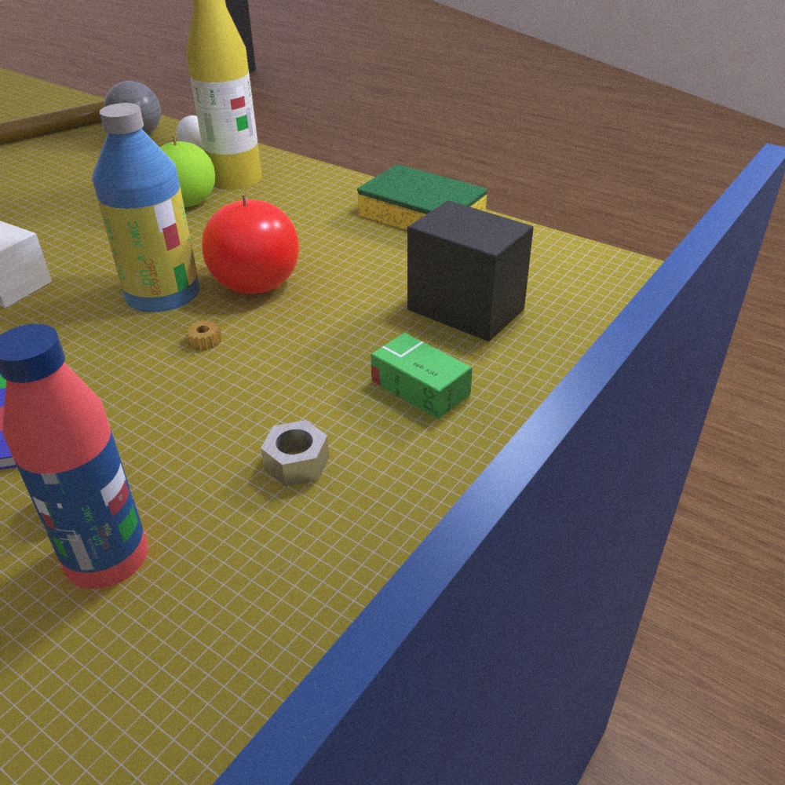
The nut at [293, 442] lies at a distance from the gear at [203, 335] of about 15 cm.
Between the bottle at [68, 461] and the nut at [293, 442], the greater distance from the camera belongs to the nut.
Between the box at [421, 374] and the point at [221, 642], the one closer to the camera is the point at [221, 642].
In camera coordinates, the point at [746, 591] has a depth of 142 cm.
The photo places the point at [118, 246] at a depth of 64 cm.
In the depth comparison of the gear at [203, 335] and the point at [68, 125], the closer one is the gear at [203, 335].
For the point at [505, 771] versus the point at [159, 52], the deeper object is the point at [159, 52].
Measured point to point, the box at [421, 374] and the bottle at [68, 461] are 25 cm apart.
